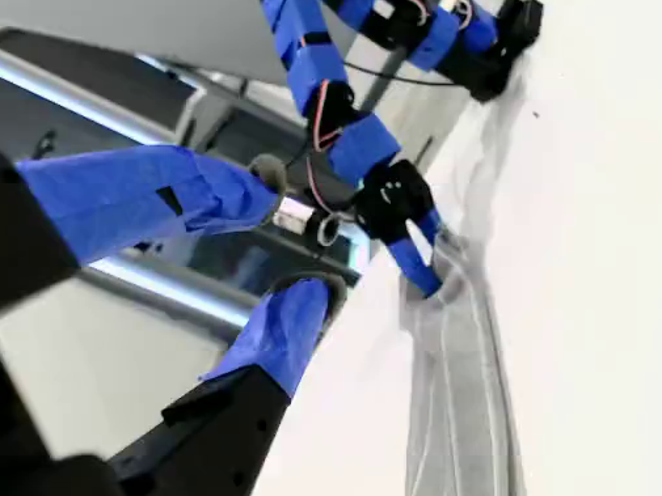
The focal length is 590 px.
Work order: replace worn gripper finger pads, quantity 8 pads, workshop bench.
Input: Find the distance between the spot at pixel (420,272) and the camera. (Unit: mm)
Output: 517 mm.
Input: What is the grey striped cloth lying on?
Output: It is lying on a plain white surface.
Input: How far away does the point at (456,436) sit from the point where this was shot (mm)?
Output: It's roughly 373 mm from the lens.
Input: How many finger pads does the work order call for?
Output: 8 pads
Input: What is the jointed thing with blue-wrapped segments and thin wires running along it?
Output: It is a robot arm with a gripper at its end.
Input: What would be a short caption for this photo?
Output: Robot arm gripping grey cloth
